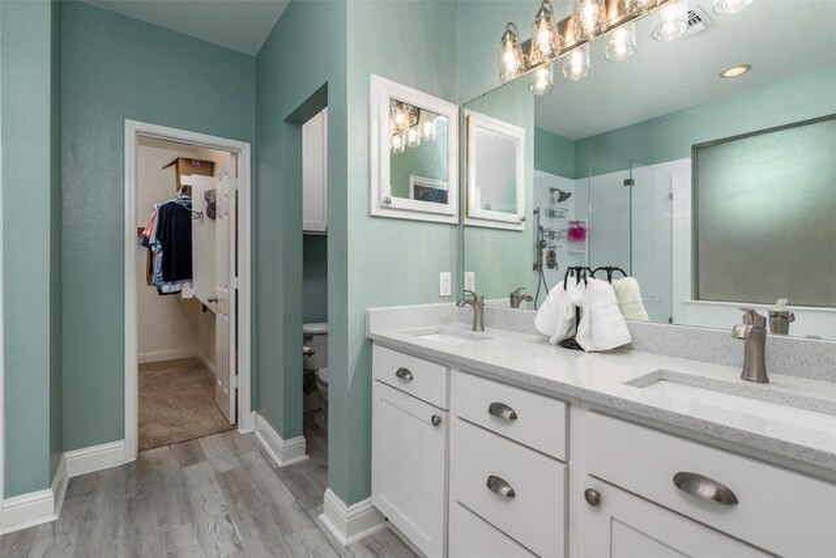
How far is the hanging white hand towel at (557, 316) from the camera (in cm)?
154.9
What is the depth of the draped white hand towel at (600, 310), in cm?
140.3
